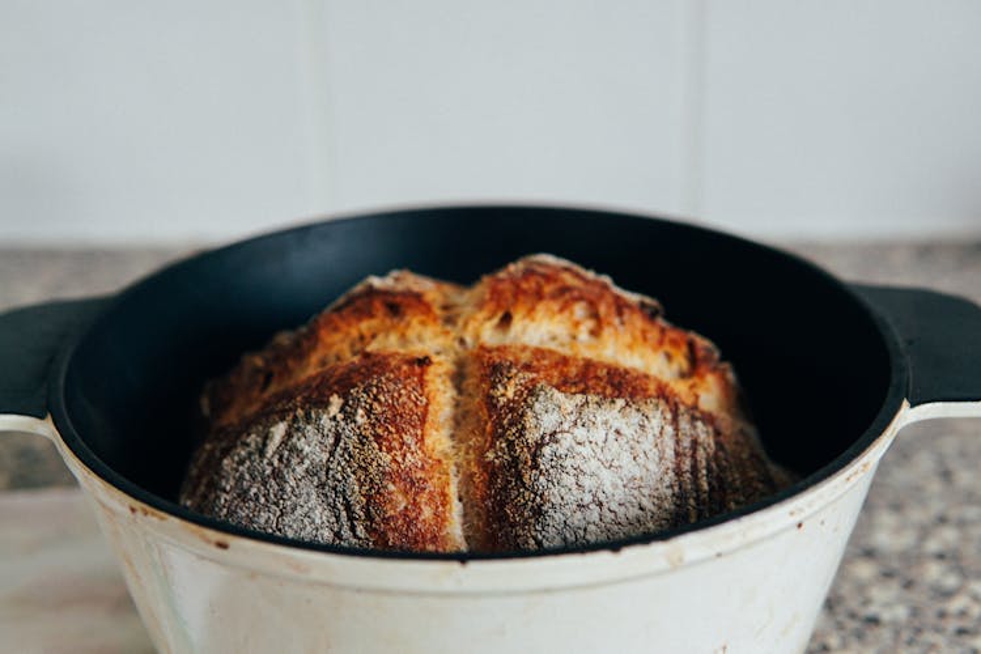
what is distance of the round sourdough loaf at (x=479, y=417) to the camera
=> around 49.2 cm
